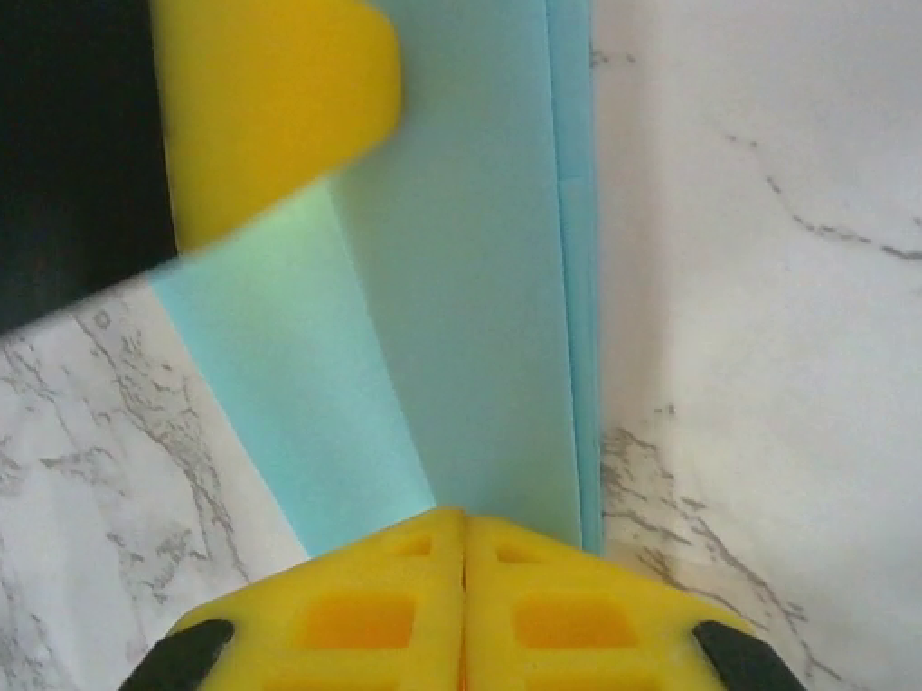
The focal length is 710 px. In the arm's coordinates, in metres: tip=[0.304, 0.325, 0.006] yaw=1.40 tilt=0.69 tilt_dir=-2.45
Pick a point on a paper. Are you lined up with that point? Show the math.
Paper: at (467, 199)
Going straight down, the gripper lands at: (479, 546)
Error right in the image ≈ -0.001 m
Error up in the image ≈ 0.047 m
Image right, in the arm's axes = (cos(yaw), sin(yaw)) = (cos(1.40), sin(1.40)) = (0.170, 0.985)
Image up, in the arm's axes = (-sin(yaw), cos(yaw)) = (-0.985, 0.170)
Move = error right * image right + error up * image up = -0.001 * (0.170, 0.985) + 0.047 * (-0.985, 0.170) = (-0.046, 0.007) m
New position = tip + move = (0.304, 0.325) + (-0.046, 0.007) = (0.258, 0.332) m
Length of the move = sqrt((-0.046)^2 + 0.007^2) = 0.047 m
Lined up (within 0.02 m)? 0.047 >= 0.02, so no
